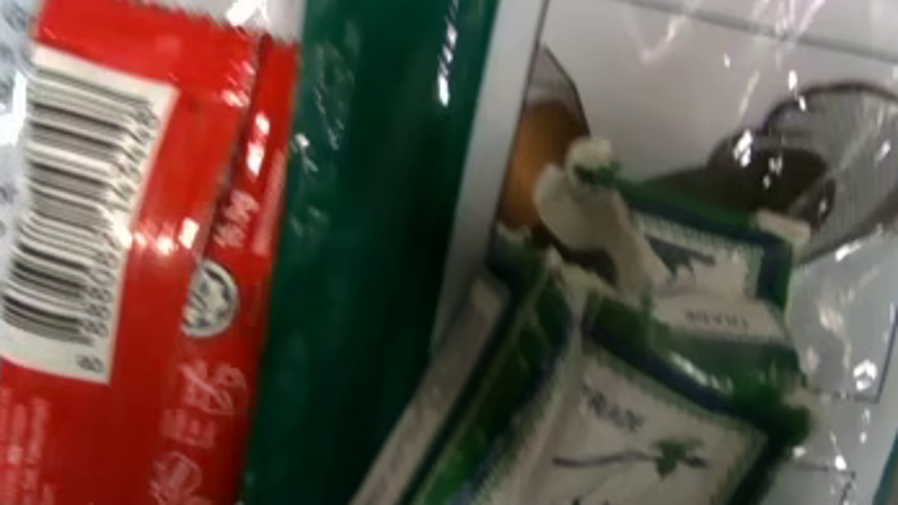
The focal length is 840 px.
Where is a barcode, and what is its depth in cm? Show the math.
Pixel: (94, 120)
Edge pixels: (35, 366), (105, 71)
Size in pixels = √((105 − 35)² + (366 − 71)²) = 303 px
Actual size ≈ 3.2 cm
Distance = focal length × actual size / size in pixels = 840 × 3.2 / 303 = 8.9 cm
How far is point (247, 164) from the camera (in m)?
0.087
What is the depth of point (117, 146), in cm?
8.6
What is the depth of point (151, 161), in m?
0.086
